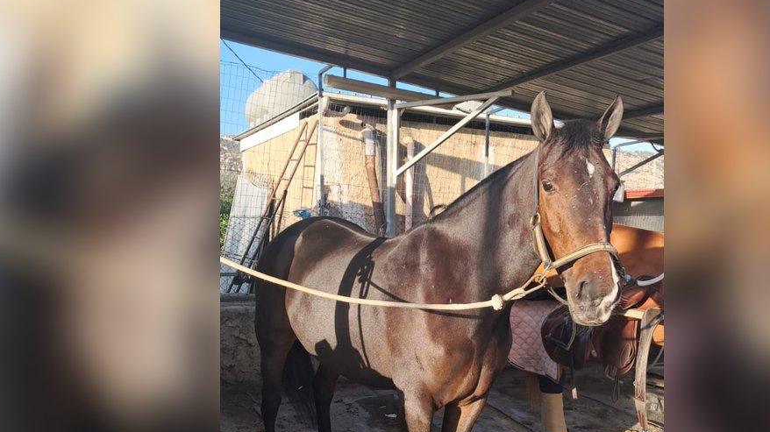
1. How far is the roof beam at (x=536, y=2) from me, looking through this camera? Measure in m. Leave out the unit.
3.68
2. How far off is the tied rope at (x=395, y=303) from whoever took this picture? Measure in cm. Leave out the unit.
243
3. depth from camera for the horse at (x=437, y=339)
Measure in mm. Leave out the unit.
2549
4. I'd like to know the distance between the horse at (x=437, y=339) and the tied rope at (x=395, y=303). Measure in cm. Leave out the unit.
23
